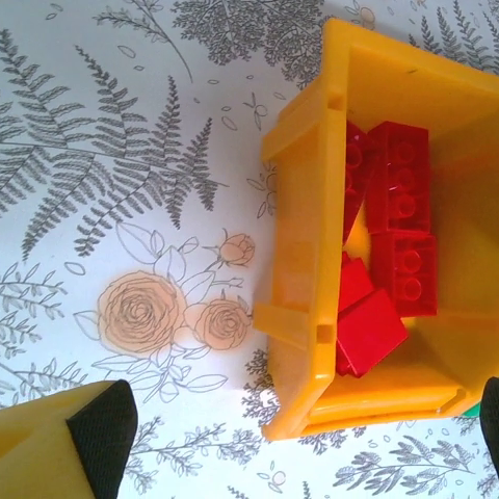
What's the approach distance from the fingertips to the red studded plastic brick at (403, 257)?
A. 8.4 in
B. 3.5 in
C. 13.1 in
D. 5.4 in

D. 5.4 in

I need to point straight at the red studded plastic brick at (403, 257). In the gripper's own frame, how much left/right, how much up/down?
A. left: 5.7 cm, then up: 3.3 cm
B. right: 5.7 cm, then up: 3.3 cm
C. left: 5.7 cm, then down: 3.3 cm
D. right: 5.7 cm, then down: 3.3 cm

D. right: 5.7 cm, then down: 3.3 cm

